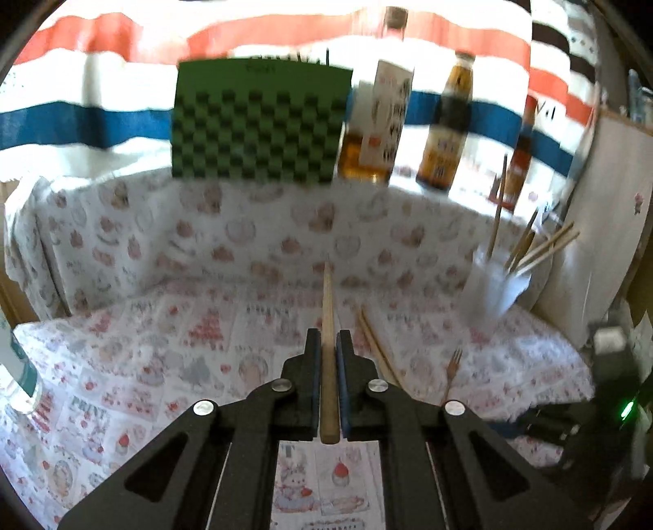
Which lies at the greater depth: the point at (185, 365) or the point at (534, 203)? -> The point at (534, 203).
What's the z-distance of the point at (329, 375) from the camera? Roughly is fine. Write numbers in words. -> Nine centimetres.
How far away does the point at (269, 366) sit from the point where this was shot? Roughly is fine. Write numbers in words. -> Twenty-two centimetres.
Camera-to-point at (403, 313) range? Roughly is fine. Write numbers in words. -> Thirty-three centimetres.
